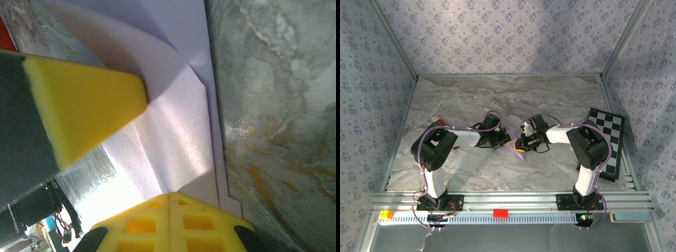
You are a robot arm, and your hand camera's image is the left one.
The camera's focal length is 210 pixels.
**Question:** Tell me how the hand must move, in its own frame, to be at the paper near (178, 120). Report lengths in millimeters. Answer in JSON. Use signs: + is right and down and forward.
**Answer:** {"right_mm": 3, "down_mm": -42, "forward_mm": -2}

